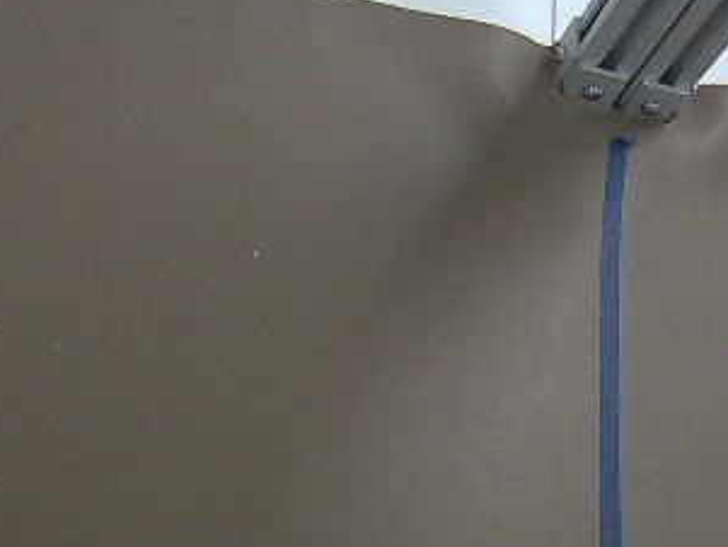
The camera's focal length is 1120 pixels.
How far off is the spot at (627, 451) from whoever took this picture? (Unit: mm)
501 mm.
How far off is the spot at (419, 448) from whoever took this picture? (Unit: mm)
476 mm.
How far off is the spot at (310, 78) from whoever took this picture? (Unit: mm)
548 mm.
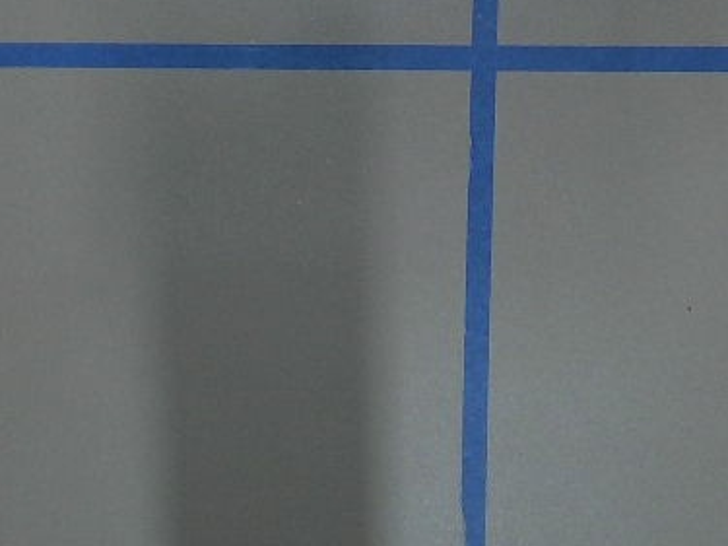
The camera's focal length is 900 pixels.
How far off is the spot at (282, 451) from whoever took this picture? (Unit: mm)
378 mm.
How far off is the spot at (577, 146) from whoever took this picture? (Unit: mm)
349 mm.
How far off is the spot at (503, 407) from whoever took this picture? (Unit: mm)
364 mm.
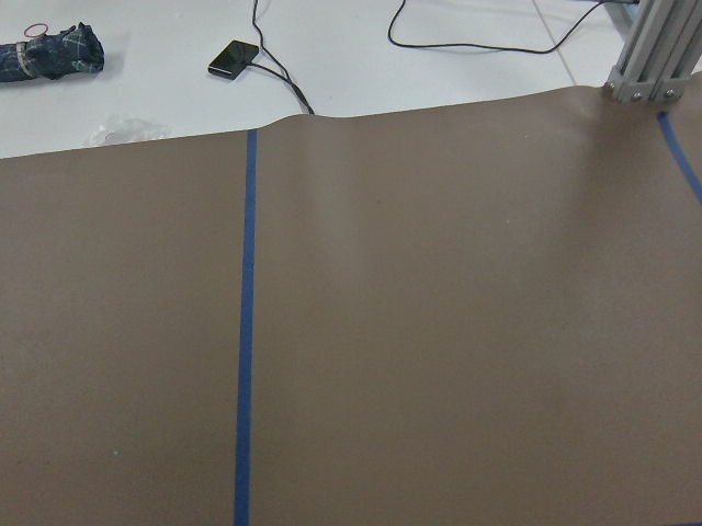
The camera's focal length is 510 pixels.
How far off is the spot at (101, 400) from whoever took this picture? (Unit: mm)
385 mm.
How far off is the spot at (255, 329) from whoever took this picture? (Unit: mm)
406 mm.
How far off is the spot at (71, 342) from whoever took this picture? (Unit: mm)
414 mm.
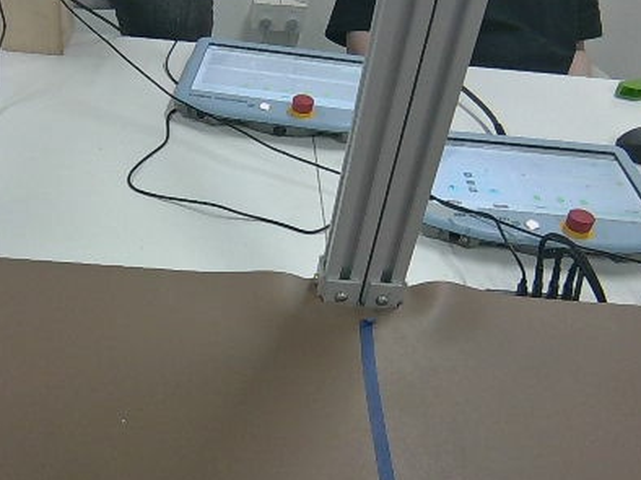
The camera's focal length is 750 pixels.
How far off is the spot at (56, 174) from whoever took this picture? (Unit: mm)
867 mm.
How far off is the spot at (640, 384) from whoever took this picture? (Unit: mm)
585 mm.
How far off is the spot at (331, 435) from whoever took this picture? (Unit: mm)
501 mm.
